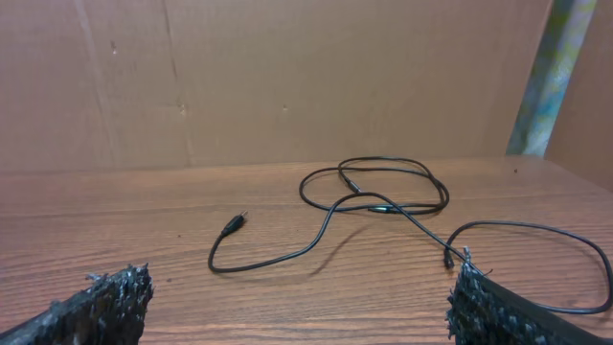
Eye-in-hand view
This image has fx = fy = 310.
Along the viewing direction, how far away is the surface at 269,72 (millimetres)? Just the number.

567

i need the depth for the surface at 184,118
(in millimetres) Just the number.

591

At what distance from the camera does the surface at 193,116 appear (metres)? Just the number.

0.590

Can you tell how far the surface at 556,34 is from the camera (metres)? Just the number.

0.578

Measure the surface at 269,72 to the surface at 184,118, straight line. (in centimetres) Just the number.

18.5

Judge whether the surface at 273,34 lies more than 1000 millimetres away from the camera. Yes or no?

no

